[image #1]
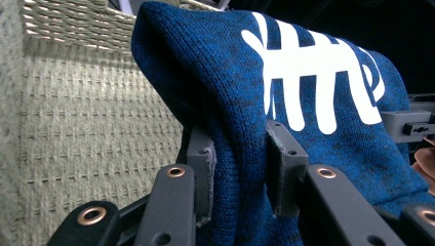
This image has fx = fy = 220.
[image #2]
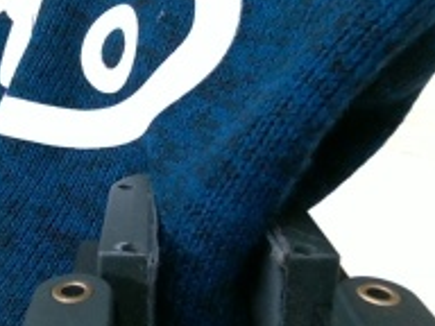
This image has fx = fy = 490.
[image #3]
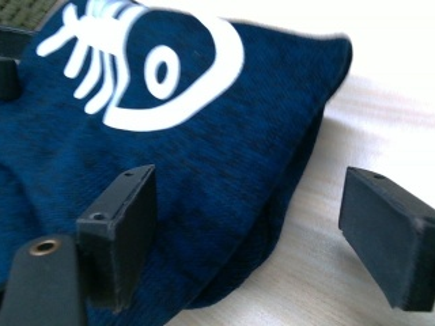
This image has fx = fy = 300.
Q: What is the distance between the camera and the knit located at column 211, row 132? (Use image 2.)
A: 9.2 centimetres
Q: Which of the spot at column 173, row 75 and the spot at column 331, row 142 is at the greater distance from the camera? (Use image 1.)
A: the spot at column 331, row 142
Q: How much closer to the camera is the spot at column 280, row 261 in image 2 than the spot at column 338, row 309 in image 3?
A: 3.6 centimetres
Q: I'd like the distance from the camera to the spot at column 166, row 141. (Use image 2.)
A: 10.2 centimetres
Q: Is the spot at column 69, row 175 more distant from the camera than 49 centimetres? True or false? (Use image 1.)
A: false
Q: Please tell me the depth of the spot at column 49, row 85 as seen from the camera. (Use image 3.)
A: 17.5 centimetres
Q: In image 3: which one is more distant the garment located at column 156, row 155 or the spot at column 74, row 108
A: the spot at column 74, row 108
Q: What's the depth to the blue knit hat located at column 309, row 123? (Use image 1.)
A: 14.6 centimetres
